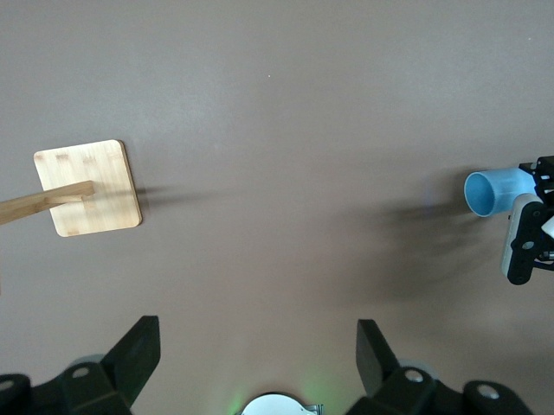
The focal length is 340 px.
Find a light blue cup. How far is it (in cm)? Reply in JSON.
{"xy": [491, 190], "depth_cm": 54.5}
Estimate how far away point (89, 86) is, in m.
0.570
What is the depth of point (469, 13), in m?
0.540
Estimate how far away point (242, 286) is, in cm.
65.6
